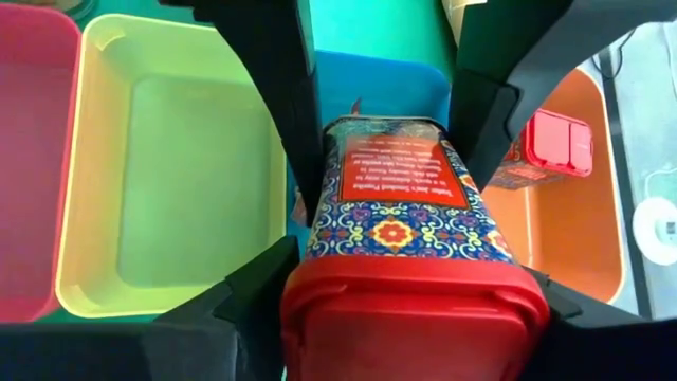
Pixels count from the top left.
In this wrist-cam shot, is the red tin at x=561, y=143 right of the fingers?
yes
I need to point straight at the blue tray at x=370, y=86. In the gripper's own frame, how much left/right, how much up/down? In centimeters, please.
right 1.3 centimeters, up 3.7 centimeters
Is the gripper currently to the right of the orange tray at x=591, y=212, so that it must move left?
no
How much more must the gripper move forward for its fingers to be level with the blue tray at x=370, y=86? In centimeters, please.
20.7 centimeters
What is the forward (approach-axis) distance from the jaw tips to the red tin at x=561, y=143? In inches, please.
6.4 inches
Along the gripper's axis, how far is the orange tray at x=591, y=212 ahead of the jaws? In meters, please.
0.186 meters
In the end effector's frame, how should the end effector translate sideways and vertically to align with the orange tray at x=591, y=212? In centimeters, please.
right 21.2 centimeters, down 6.8 centimeters
